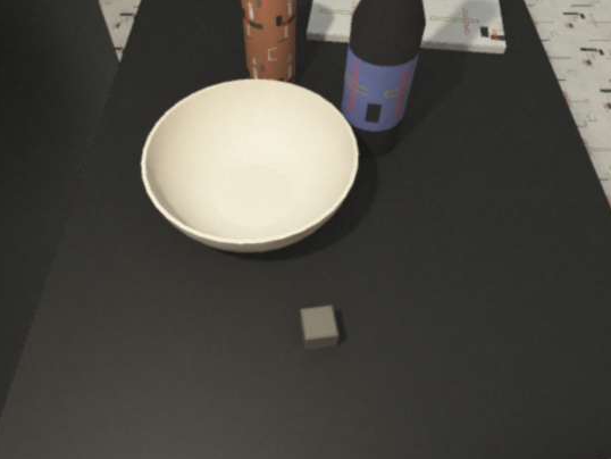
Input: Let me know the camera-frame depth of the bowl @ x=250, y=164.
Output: About 495 millimetres
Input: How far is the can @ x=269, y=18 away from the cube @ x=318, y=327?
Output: About 291 millimetres
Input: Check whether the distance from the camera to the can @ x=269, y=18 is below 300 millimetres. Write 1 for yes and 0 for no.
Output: 0
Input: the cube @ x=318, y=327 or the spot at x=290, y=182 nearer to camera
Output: The cube @ x=318, y=327
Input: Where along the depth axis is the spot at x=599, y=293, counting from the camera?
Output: About 434 millimetres
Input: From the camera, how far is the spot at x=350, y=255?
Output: About 447 millimetres
